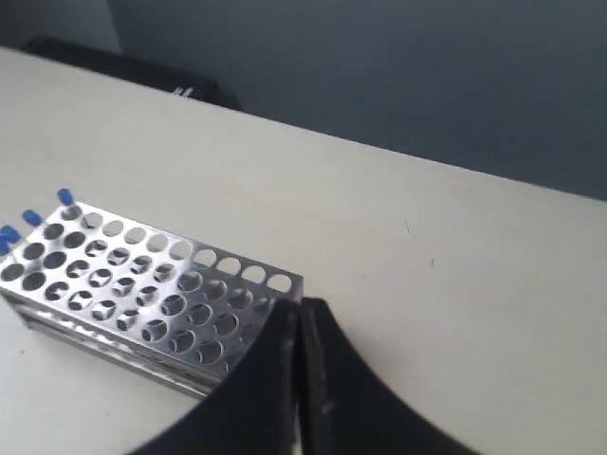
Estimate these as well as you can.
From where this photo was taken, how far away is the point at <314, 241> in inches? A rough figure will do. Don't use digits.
Twenty-two inches

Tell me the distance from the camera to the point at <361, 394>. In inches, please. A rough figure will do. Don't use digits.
Three inches

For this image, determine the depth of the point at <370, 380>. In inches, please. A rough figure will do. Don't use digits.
Three inches

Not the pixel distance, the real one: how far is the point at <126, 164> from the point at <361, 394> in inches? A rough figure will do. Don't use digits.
Twenty-six inches

